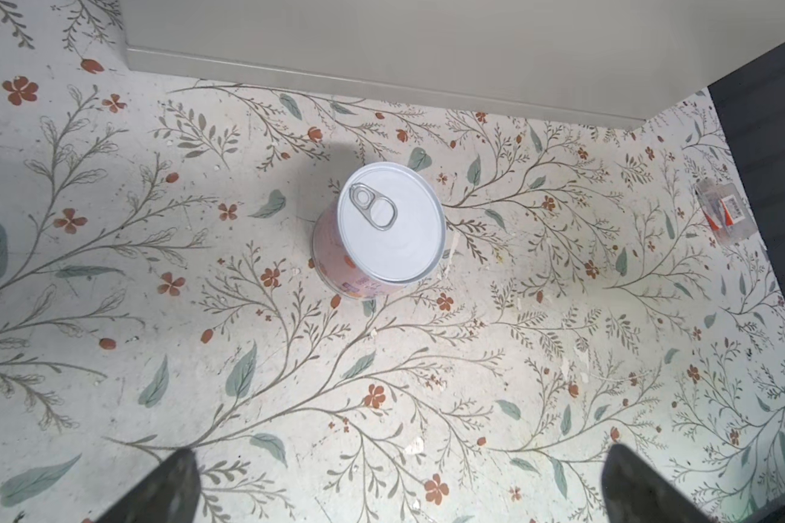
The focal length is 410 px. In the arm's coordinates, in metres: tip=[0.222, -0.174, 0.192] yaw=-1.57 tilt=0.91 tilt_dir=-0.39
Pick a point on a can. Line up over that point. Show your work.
Can: pixel (380, 232)
Going straight down, the gripper lands at: (265, 428)
Error right in the image ~ 0.048 m
Error up in the image ~ 0.103 m
Image right, in the arm's axes = (cos(yaw), sin(yaw)) = (cos(-1.57), sin(-1.57)) = (0.001, -1.000)
Image up, in the arm's axes = (-sin(yaw), cos(yaw)) = (1.000, 0.001)
Move = error right * image right + error up * image up = 0.048 * (0.001, -1.000) + 0.103 * (1.000, 0.001) = (0.103, -0.048) m
New position = tip + move = (0.222, -0.174) + (0.103, -0.048) = (0.325, -0.222) m
Length of the move = sqrt(0.103**2 + (-0.048)**2) = 0.114 m
Lined up already (within 0.02 m)? 0.114 >= 0.02, so no
